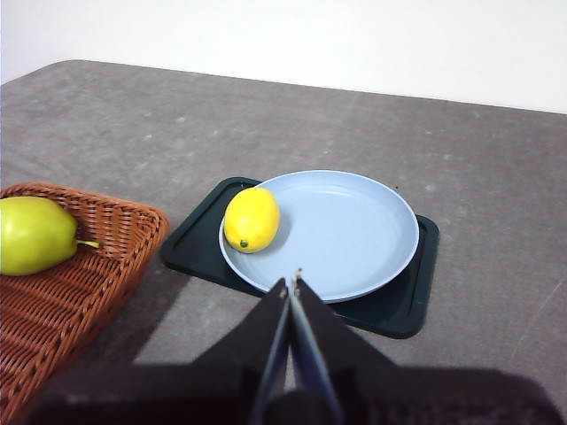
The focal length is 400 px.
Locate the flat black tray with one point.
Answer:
[403,305]

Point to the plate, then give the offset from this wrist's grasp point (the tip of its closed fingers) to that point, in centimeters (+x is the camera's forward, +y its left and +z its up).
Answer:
(354, 234), offset (29.7, -6.7, 0.6)

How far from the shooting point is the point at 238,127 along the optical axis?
2.115ft

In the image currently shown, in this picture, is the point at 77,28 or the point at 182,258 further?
the point at 77,28

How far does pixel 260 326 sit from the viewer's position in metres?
0.10

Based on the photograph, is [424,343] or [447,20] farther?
[447,20]

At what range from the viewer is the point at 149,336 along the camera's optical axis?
1.131 feet

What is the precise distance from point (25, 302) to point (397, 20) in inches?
25.33

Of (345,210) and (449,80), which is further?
(449,80)

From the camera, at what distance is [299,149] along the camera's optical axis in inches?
23.08

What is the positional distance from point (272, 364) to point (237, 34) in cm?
77.6

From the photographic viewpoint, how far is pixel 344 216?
442mm

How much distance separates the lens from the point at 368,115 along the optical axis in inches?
26.15

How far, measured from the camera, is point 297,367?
0.11 m

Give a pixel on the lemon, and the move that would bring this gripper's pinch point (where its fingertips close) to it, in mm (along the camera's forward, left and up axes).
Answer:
[252, 219], offset (254, 37, 22)

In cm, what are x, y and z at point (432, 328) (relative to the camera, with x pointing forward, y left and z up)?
(34.3, -12.2, -10.1)

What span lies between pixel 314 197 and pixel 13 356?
32.0 centimetres

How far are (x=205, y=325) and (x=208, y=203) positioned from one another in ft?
0.54

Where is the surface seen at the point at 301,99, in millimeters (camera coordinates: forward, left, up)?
(724, -20, 203)

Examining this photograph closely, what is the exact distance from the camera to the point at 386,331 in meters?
0.34
